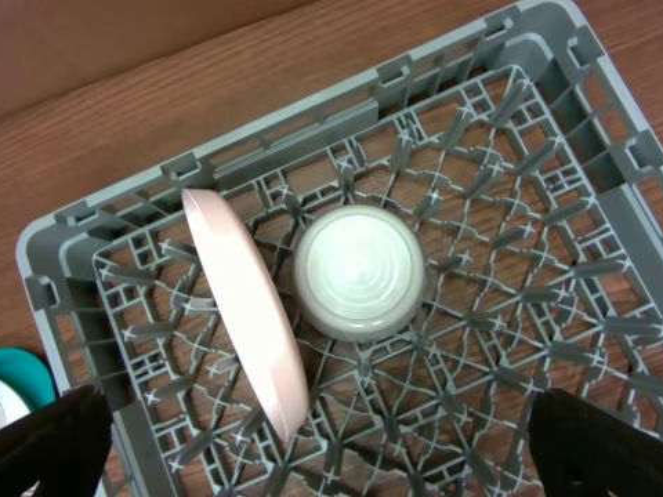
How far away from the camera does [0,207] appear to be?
0.467m

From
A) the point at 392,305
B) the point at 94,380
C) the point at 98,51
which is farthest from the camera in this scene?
the point at 98,51

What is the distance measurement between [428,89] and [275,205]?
182 millimetres

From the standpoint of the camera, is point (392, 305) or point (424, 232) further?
point (424, 232)

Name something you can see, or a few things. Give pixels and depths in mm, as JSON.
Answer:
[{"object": "dishwasher rack", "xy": [543, 344], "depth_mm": 402}, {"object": "pink plate", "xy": [247, 311], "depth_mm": 236}, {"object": "white bowl", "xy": [359, 274], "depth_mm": 336}]

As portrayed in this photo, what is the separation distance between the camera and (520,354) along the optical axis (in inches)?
15.94

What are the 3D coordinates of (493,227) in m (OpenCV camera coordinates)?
(0.153, -0.020, 0.425)

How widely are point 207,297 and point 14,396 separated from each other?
0.202m

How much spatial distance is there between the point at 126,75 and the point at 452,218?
1.241ft

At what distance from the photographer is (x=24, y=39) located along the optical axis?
0.404 m

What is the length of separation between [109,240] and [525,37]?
42.2cm

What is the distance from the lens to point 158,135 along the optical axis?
46.7 cm

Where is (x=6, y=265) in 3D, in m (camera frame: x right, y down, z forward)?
(-0.340, 0.018, 0.456)

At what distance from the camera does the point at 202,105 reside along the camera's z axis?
0.468 meters

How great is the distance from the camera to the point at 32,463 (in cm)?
6.9

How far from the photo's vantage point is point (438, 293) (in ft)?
1.364

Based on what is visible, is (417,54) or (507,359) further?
(507,359)

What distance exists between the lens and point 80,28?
41.3cm
